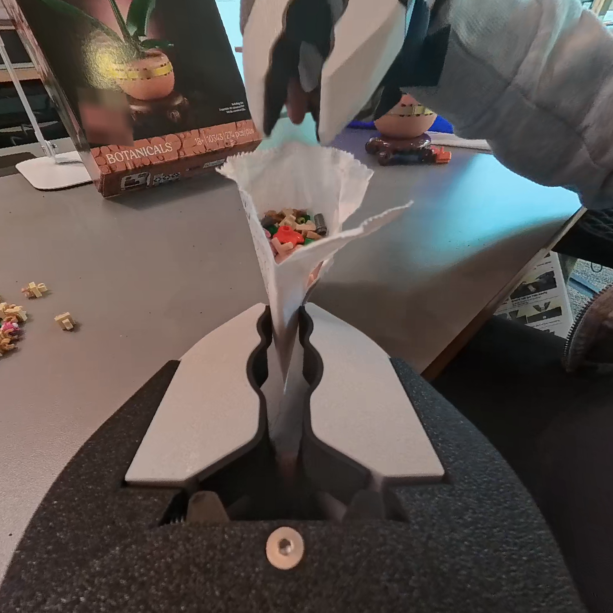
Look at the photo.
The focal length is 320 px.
the surface at (121, 22) depth - 12.2 inches.
the surface at (2, 413) depth value - 5.4 inches.
the surface at (110, 242) camera range - 10.6 inches.
straight-line distance the surface at (316, 160) to the surface at (2, 413) - 7.5 inches.
